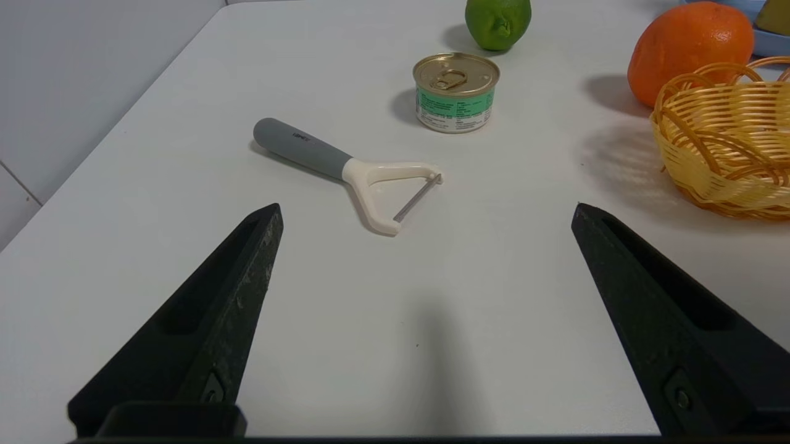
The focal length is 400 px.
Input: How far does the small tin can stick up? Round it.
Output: roughly 0.04 metres
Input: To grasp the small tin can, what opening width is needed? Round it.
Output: roughly 0.06 metres
